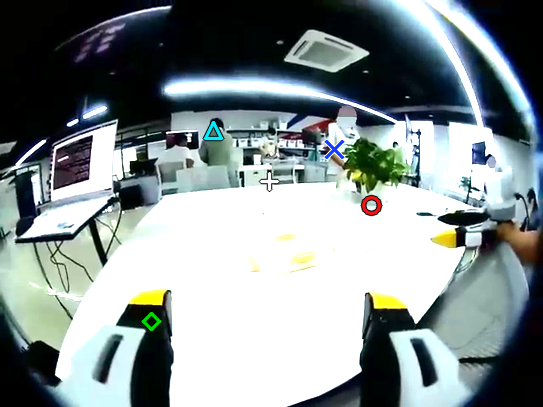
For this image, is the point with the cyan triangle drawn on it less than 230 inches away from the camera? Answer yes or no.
yes
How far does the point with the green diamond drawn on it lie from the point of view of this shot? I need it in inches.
2.4 inches
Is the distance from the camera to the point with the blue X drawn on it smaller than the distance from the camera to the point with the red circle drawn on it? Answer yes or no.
no
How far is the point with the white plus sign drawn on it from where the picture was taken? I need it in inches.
128.1 inches
